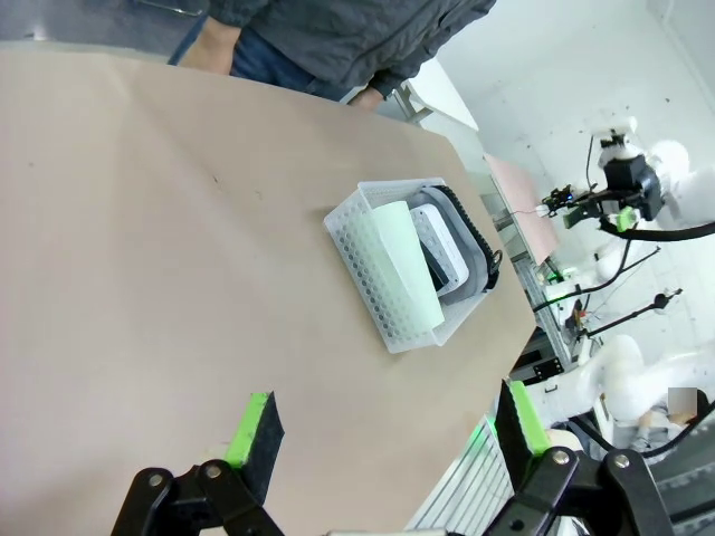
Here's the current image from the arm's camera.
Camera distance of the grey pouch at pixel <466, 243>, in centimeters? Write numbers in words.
sixty-two centimetres
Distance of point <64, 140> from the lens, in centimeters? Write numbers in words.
twenty-eight centimetres
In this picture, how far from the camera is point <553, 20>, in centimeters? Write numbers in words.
two hundred sixteen centimetres
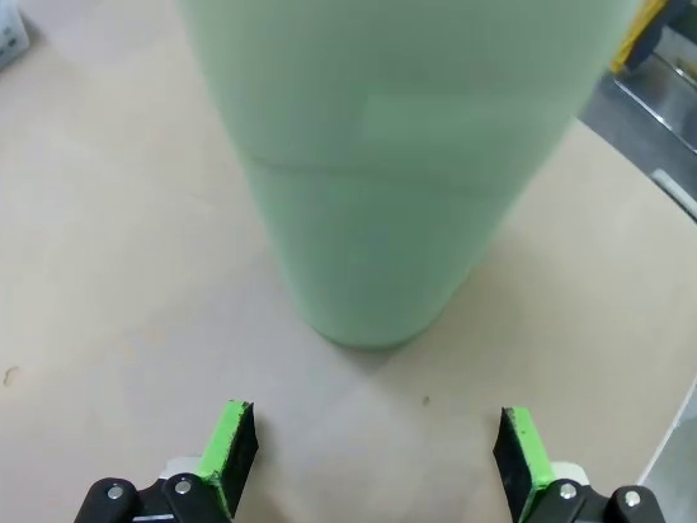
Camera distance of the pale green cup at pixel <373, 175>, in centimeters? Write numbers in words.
seven centimetres
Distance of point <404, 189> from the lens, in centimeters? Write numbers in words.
eight centimetres
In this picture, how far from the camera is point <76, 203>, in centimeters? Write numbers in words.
twenty-one centimetres
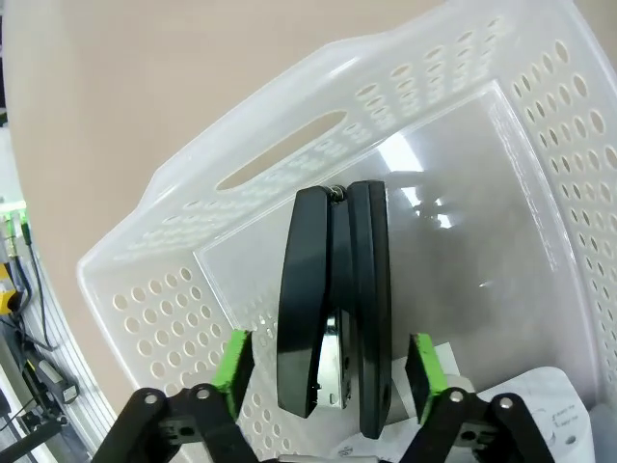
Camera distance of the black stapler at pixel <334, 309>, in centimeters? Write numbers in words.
fifteen centimetres
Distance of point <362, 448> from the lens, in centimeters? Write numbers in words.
seventeen centimetres
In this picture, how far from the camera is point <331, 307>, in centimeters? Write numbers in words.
fifteen centimetres
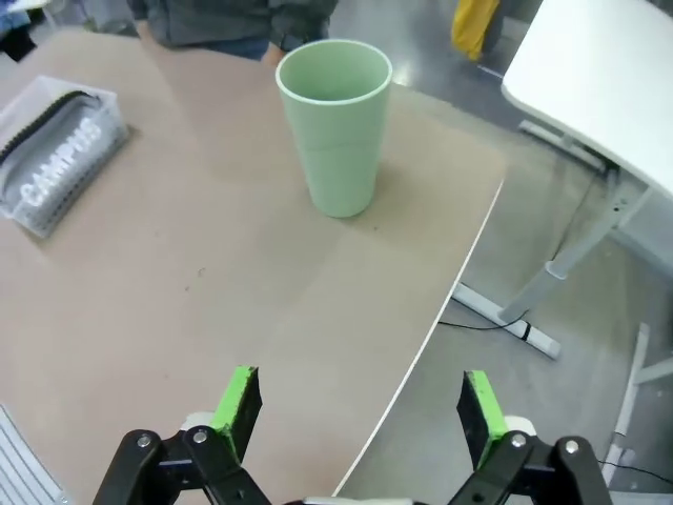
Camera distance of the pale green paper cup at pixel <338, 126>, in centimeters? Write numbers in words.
twenty-six centimetres
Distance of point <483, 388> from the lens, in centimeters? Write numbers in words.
twelve centimetres
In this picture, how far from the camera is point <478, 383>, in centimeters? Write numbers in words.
twelve centimetres
